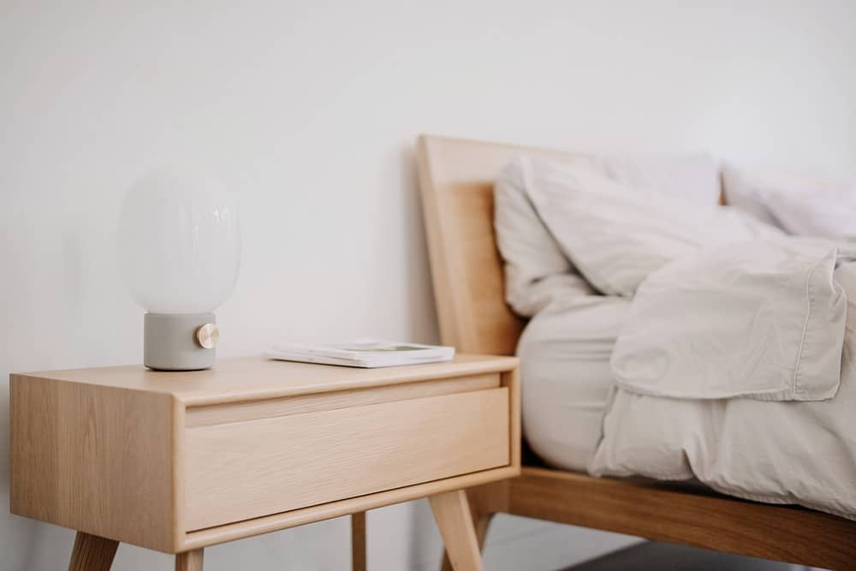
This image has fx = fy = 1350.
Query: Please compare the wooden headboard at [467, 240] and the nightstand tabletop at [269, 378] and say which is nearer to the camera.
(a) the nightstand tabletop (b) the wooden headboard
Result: a
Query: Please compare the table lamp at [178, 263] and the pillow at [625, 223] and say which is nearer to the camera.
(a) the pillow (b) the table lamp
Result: b
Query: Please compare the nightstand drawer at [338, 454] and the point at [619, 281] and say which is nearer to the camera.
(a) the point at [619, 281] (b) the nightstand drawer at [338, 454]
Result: b
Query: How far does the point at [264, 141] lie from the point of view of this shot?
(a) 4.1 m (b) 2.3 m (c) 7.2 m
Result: b
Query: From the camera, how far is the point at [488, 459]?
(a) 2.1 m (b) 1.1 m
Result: a
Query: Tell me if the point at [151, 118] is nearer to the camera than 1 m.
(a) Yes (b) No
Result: b
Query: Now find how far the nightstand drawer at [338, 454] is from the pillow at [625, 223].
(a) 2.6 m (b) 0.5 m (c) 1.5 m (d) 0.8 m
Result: d
